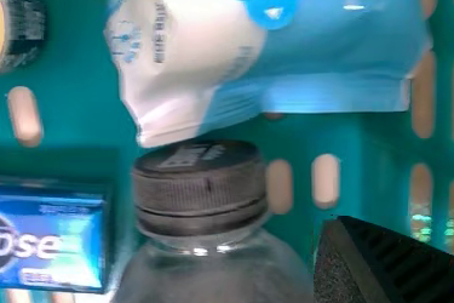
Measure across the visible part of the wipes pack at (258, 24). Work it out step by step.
Actual size ≈ 8.4 cm
Endpoints: (107, 26), (424, 22)
Size in the image = √((424 - 107)² + (26 - 22)²) = 317 px
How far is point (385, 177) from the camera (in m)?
0.162
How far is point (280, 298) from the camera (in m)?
0.128
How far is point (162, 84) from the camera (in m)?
0.128
